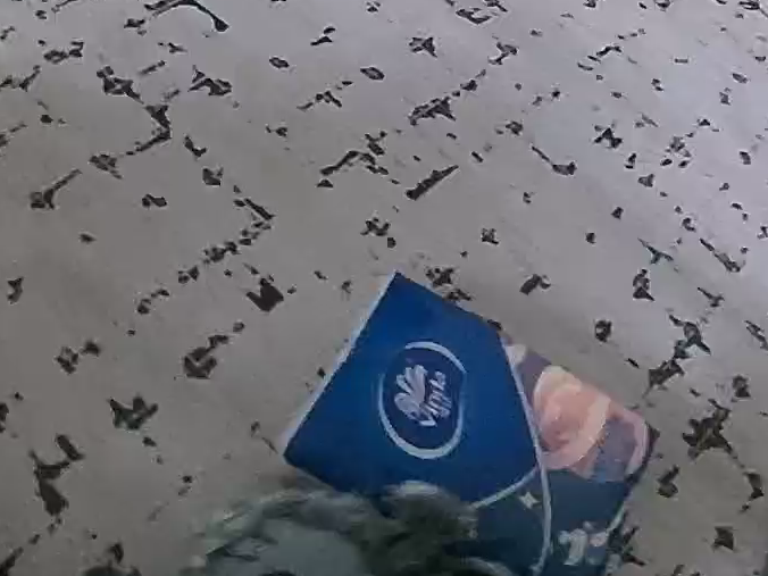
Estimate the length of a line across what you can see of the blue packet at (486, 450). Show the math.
Actual size ≈ 6.7 cm
Endpoints: (336, 362), (617, 527)
Apparent size = √((617 − 336)² + (527 − 362)²) = 326 px
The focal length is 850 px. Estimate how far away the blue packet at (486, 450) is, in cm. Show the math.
Depth = focal length × actual size ÷ apparent size = 850 × 6.7 ÷ 326 = 17.5 cm
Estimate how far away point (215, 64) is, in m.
0.227
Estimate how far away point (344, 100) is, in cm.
22.9
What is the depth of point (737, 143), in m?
0.254
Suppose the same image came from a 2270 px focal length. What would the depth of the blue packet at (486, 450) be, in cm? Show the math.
Depth = focal length × actual size ÷ apparent size = 2270 × 6.7 ÷ 326 = 46.7 cm
